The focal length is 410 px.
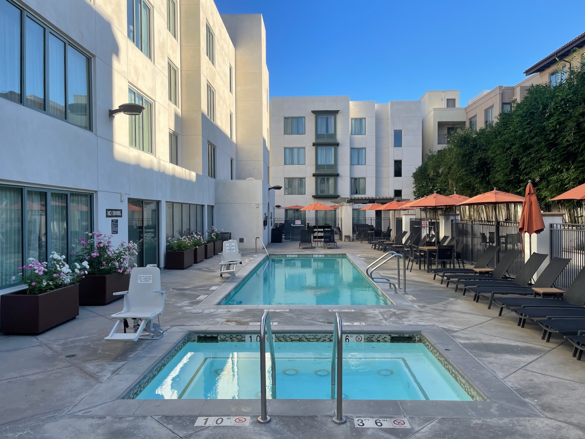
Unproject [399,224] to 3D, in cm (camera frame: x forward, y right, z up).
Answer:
(2489, 647, -33)

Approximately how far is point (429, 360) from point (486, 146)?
19151 mm

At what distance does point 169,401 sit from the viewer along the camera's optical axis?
4.05 m

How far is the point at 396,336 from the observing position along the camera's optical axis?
6352mm

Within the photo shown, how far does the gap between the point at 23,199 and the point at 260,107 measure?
67.5 feet

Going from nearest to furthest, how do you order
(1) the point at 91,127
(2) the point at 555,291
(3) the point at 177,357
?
(3) the point at 177,357 → (2) the point at 555,291 → (1) the point at 91,127

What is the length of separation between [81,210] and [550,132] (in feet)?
49.0

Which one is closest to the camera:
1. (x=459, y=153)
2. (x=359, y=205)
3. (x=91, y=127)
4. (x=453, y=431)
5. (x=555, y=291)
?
(x=453, y=431)

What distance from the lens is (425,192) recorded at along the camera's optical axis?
34.8 metres

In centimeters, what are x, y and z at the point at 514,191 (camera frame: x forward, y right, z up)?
(1792, 963, 123)

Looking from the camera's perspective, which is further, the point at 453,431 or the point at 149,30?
the point at 149,30

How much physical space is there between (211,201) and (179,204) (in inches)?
185

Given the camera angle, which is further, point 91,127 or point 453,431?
point 91,127

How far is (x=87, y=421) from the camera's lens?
3.65 metres

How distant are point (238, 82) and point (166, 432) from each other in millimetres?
25476

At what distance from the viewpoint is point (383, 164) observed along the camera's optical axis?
3938 centimetres

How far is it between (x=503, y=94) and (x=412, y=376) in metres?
34.0

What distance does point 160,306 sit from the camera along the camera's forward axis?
20.5ft

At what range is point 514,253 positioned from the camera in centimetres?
963

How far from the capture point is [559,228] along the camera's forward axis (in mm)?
9711

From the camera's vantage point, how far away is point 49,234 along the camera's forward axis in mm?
7766

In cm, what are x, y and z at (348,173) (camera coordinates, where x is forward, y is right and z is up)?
(3850, 518, 432)

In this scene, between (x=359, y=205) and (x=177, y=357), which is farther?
(x=359, y=205)
